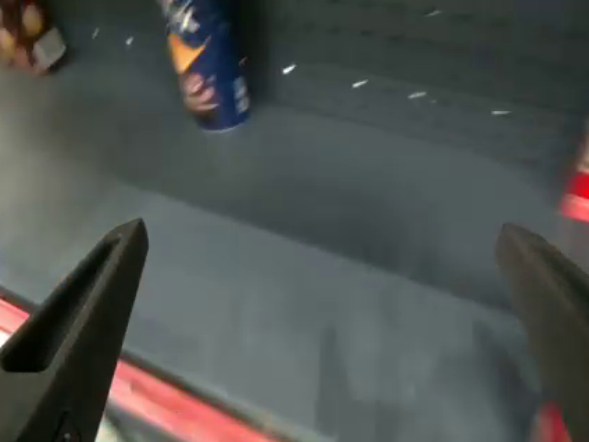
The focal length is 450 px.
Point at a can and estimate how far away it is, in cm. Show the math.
Pixel: (200, 36)
Opposite edges: (176, 69), (234, 53)
Apparent span = sqrt((234 - 176)**2 + (69 - 53)**2) = 60 px
True span ~ 5.5 cm
Depth = focal length * true span / apparent span = 450 * 5.5 / 60 = 41.2 cm
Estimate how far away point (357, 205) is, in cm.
40.0
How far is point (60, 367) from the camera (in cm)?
7.6
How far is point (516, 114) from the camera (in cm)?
38.5
